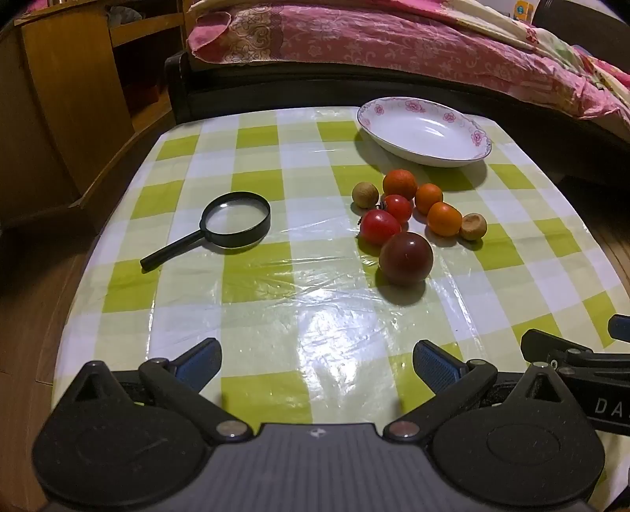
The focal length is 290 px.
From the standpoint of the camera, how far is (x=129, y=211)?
0.886 feet

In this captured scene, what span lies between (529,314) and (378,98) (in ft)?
1.260

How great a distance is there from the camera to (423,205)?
0.853ft

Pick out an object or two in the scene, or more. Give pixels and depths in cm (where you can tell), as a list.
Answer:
- black magnifying glass (236,219)
- dark purple plum (406,258): 20.2 cm
- wooden cabinet (66,98)

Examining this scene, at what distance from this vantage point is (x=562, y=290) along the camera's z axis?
215 mm

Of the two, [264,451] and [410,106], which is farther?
[410,106]

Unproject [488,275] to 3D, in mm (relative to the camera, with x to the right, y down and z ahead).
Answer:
(153, 3, 229)

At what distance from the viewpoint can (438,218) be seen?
0.804 feet

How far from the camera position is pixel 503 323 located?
199 millimetres

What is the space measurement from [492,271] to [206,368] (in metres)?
0.242

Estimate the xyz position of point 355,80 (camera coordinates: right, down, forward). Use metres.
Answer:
(0.060, -0.298, 0.382)

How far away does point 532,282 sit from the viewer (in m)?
0.222

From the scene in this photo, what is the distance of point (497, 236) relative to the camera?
257 mm

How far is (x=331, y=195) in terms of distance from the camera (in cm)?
28.8

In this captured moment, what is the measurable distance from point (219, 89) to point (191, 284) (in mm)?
333

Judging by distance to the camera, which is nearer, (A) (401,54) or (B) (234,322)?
(B) (234,322)

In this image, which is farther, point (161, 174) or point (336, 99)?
point (336, 99)

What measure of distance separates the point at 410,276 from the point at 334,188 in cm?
13.6
